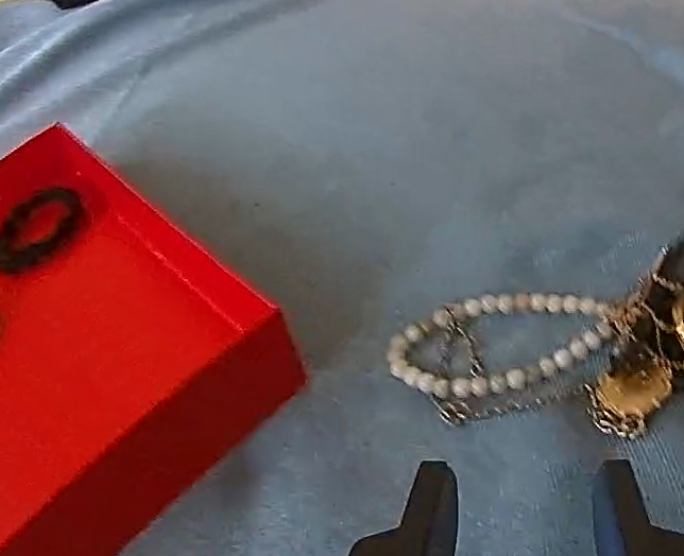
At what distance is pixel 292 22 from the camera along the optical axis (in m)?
0.466

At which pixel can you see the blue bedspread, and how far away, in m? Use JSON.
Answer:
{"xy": [427, 114], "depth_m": 0.323}

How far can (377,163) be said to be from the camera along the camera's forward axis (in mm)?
300

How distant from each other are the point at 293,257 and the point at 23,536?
5.96 inches

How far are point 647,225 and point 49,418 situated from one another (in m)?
0.243

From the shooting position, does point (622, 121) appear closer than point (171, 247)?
No

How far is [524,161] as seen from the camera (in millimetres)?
276

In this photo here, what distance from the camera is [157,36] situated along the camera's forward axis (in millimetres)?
504

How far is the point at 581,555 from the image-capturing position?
0.147 meters

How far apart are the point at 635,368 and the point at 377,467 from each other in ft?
0.270

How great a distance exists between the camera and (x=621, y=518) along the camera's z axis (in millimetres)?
90

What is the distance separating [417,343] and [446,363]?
0.013 meters

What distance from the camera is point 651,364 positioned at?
175mm

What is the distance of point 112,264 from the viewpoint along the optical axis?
29.1cm

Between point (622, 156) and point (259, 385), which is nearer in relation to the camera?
point (259, 385)

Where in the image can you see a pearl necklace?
[523, 336]

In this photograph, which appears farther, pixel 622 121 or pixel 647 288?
pixel 622 121

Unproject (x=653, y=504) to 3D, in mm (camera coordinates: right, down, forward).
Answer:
(80, 61, 150)

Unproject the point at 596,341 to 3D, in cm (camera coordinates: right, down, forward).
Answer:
(8.0, 2.0, 19.4)

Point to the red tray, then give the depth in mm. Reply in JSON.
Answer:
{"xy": [13, 421], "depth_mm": 236}
